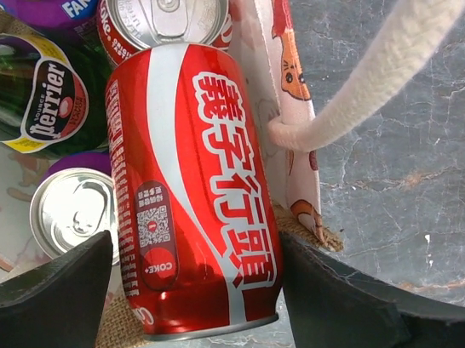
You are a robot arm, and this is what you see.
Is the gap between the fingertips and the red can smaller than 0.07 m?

Yes

